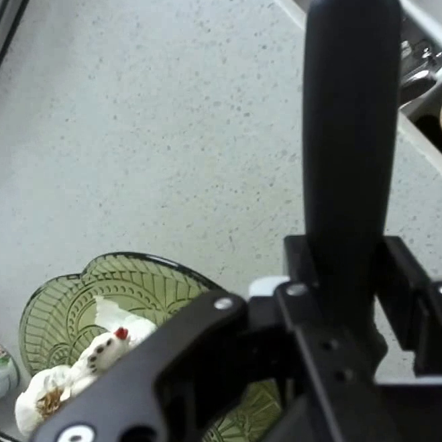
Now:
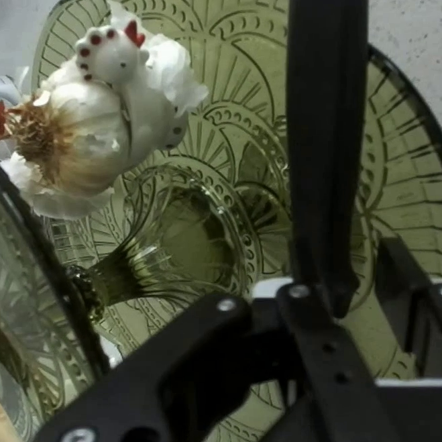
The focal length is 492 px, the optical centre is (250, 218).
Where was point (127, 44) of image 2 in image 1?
[119, 344]
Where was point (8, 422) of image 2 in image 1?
out of view
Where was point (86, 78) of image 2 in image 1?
[93, 371]
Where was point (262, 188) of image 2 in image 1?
hidden
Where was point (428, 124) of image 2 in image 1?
hidden
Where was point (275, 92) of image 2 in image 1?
hidden
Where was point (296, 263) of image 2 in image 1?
on the gripper
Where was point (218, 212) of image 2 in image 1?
hidden
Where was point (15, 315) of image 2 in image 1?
out of view
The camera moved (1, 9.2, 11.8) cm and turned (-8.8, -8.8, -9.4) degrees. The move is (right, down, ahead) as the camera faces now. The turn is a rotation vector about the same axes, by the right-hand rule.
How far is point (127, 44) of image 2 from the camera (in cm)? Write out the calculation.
Match in image 1: (119, 344)
Lens distortion: small
Corrected for the turn = (119, 344) rotated by (8.8, 8.8, 9.4) degrees = (188, 248)
Shift in y = 248 - 44 = 204 px
Pixels from centre = 248 - 218 = 30 px
Depth = (focal length * move down - pixels from centre * move ahead) / shift = (492 * 9.2 - 30 * 11.8) / 204 = (4526.4 - 354) / 204 = 4172.4 / 204 = 20.5 cm
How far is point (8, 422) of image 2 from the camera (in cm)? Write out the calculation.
Match in image 1: out of view, so can't triangulate
Depth: about 17.1 cm
